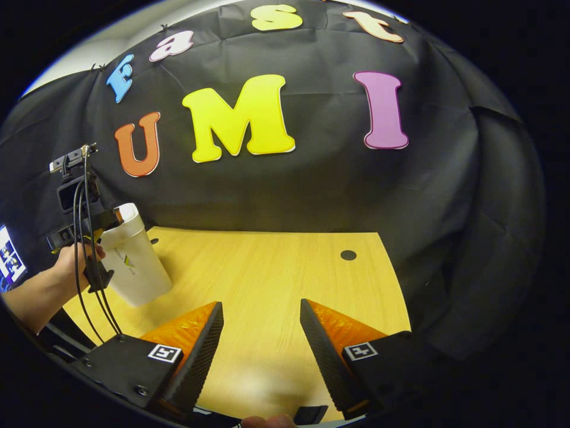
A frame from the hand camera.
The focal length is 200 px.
In this image, is the point at (254, 81) over 20 centimeters away from the camera? (yes/no)
=> Yes
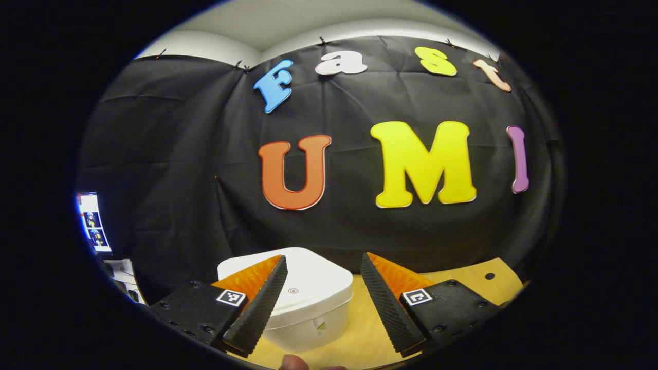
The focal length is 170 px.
In this image, is the point at (425, 126) over 100 centimeters away from the camera? (yes/no)
=> No
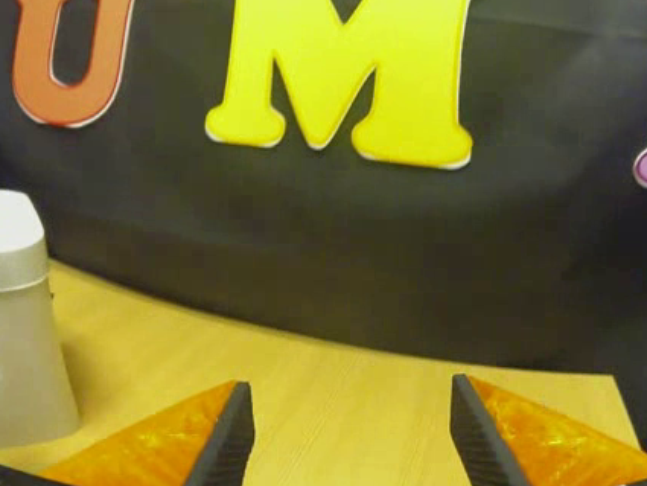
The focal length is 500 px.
In this image, is the point at (618, 54) over 98 centimeters away from the camera? (yes/no)
=> No
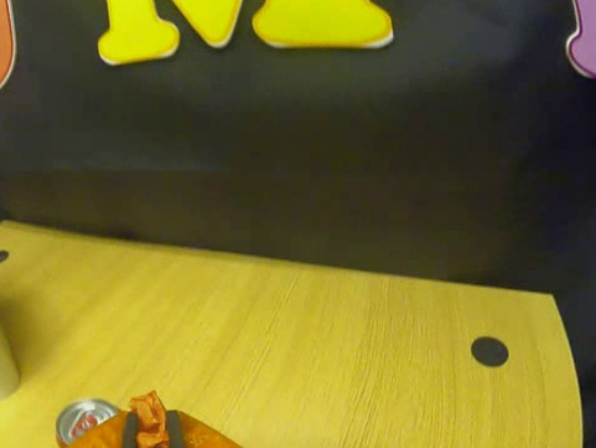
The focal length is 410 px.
In this image, is the point at (253, 20) over 10 centimeters away from the camera? (yes/no)
=> Yes
